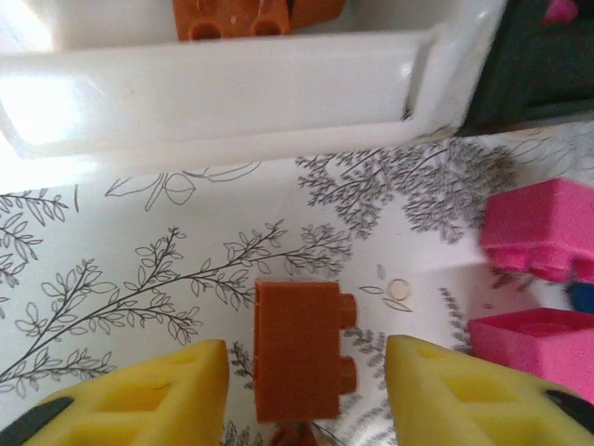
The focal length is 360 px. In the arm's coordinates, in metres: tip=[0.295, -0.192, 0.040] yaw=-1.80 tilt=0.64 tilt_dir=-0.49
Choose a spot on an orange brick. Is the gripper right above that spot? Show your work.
Orange brick: at (302, 348)
Where the gripper would land: (307, 356)
Offset right in the picture: about -0.003 m
Offset up in the picture: about 0.003 m
Picture right, in the arm's axes = (cos(yaw), sin(yaw)) = (cos(-1.80), sin(-1.80)) = (-0.227, -0.974)
Picture up, in the arm's axes = (-sin(yaw), cos(yaw)) = (0.974, -0.227)
Move = offset right * picture right + offset up * picture up = -0.003 * (-0.227, -0.974) + 0.003 * (0.974, -0.227) = (0.004, 0.002) m
Goal = tip + move = (0.295, -0.192) + (0.004, 0.002) = (0.299, -0.190) m
Length of the move = sqrt(0.004^2 + 0.002^2) = 0.004 m
Lined up (within 0.02 m)? 0.004 < 0.02, so yes
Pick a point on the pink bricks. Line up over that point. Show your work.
Pink bricks: at (543, 228)
Where the gripper would land: (307, 356)
Offset right in the picture: about 0.066 m
Offset up in the picture: about 0.033 m
Picture right, in the arm's axes = (cos(yaw), sin(yaw)) = (cos(-1.80), sin(-1.80)) = (-0.227, -0.974)
Picture up, in the arm's axes = (-sin(yaw), cos(yaw)) = (0.974, -0.227)
Move = offset right * picture right + offset up * picture up = 0.066 * (-0.227, -0.974) + 0.033 * (0.974, -0.227) = (0.017, -0.072) m
Goal = tip + move = (0.295, -0.192) + (0.017, -0.072) = (0.312, -0.264) m
Length of the move = sqrt(0.017^2 + (-0.072)^2) = 0.074 m
Lined up already (within 0.02 m)? 0.074 >= 0.02, so no
